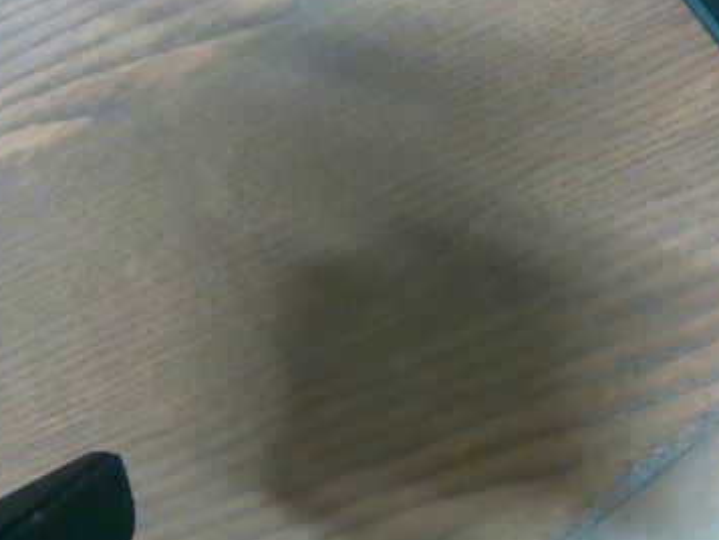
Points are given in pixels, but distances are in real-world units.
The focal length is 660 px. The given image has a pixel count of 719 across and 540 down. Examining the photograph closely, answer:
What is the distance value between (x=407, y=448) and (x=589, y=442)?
0.168 feet

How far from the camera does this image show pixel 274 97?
233 millimetres

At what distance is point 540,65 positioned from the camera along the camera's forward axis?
0.206m

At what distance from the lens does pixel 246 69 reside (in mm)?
240

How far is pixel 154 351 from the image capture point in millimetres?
222

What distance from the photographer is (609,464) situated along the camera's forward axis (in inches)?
6.77

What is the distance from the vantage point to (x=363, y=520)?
0.617ft

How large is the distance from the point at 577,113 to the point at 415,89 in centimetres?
5.4

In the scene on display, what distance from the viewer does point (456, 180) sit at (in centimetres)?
20.5

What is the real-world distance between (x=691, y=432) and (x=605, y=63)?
0.376ft

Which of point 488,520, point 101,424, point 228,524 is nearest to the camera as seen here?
point 488,520

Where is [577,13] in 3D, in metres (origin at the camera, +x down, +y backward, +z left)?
(-0.085, -0.207, -0.072)

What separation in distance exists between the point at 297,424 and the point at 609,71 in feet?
0.480

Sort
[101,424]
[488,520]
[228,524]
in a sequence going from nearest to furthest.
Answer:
[488,520], [228,524], [101,424]

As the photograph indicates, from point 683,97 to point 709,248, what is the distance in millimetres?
48

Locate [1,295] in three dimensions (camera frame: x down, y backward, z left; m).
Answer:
(0.009, -0.246, 0.127)

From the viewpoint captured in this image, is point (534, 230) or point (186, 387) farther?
point (186, 387)

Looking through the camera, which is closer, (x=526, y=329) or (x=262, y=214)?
(x=526, y=329)

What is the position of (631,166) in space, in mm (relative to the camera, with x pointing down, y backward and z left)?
(-31, -190, -82)

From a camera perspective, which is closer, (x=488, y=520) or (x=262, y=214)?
(x=488, y=520)

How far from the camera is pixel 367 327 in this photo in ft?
0.662

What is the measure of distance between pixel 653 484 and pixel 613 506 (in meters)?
0.012

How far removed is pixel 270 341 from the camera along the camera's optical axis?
0.690 feet
